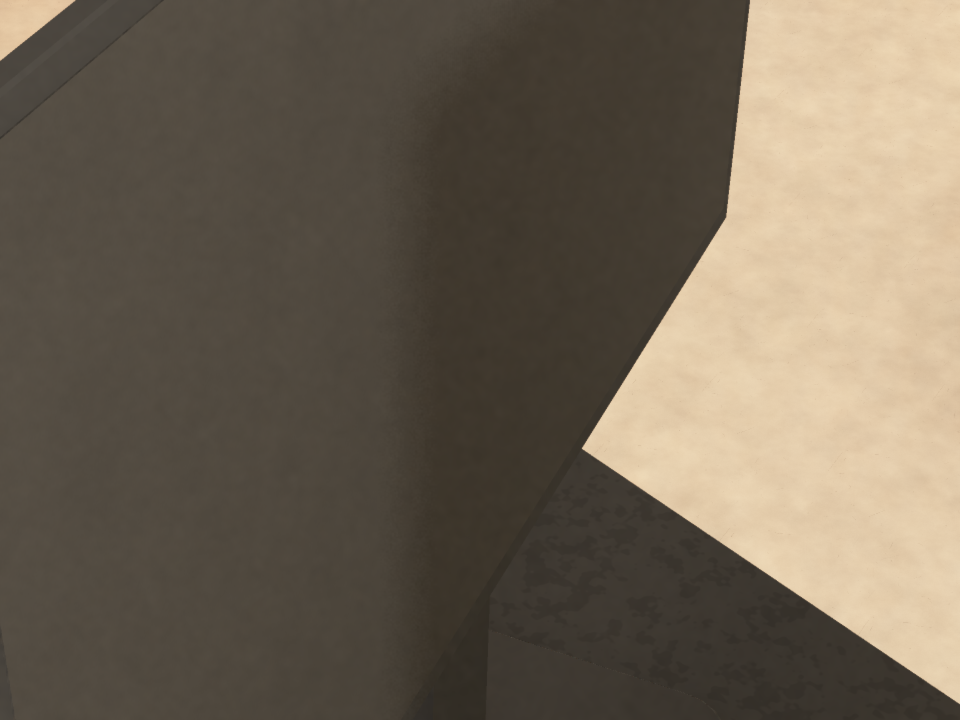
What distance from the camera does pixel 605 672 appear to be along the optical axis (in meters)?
0.984

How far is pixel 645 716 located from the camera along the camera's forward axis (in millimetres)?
963

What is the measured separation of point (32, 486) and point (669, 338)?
6.368ft

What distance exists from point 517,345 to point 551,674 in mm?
250

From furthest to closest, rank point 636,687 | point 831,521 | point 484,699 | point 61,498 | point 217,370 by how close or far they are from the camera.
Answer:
point 831,521, point 636,687, point 484,699, point 217,370, point 61,498

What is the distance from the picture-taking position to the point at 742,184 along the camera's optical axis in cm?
264.1

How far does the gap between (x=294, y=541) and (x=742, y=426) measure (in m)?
1.674

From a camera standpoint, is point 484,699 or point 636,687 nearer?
point 484,699

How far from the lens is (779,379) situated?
91.89 inches

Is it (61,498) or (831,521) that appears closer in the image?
(61,498)

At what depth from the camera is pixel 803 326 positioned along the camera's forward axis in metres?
2.412

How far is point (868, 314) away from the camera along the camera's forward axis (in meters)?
2.432

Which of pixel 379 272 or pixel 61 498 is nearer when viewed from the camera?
pixel 61 498

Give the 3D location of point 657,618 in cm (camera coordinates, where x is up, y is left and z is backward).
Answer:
(-12.3, -8.4, -102.7)

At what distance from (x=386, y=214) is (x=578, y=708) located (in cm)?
39.9

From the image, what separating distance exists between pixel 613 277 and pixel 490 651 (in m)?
0.208

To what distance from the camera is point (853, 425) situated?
2.274 meters

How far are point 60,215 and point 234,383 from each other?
0.114m

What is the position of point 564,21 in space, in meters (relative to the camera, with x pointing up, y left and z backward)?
(0.115, -0.029, -0.734)

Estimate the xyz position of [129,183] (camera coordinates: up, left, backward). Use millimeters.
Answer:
(39, 77, -477)

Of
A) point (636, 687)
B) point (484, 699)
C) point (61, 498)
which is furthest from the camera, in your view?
point (636, 687)

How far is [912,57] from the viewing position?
2900 millimetres

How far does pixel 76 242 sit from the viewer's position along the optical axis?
46.2 centimetres
